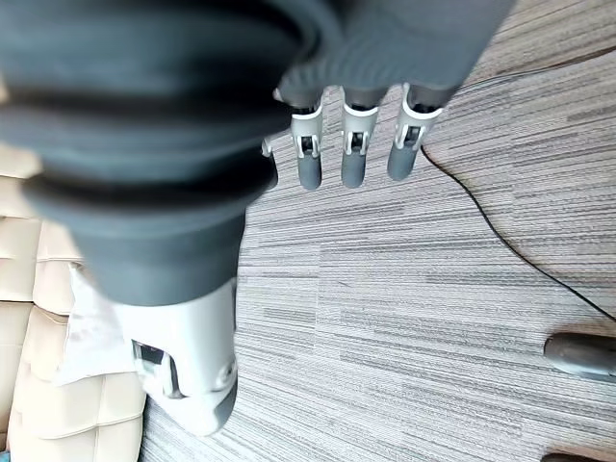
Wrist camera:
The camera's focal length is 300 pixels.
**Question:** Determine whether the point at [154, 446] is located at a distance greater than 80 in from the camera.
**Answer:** no

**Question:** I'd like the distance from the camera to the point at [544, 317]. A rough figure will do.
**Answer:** 53 cm

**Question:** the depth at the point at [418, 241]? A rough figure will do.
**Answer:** 69 cm

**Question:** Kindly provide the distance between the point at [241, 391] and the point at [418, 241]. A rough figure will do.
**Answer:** 71 cm

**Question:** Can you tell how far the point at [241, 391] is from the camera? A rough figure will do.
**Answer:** 98 cm

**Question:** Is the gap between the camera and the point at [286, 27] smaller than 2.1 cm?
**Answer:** no

